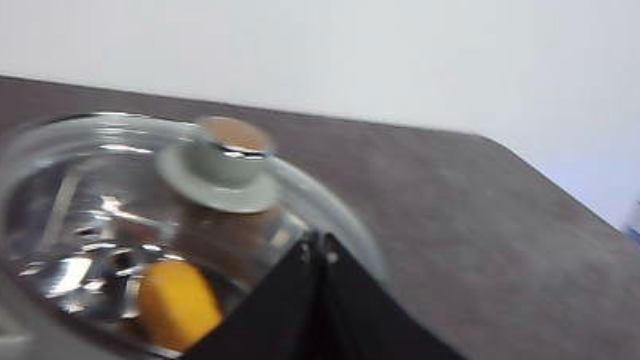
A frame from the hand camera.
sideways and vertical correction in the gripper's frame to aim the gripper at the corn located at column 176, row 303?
0.083 m left and 0.182 m down

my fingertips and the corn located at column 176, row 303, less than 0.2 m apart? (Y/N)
N

